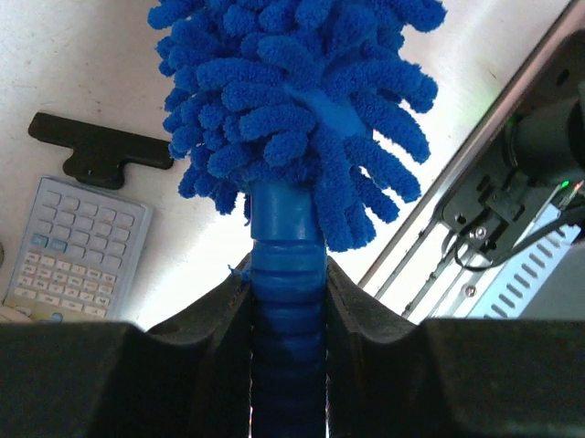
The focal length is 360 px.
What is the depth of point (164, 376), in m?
0.046
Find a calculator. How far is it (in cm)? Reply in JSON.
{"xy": [84, 237], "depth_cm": 25.3}
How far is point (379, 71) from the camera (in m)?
0.101
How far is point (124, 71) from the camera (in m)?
0.265
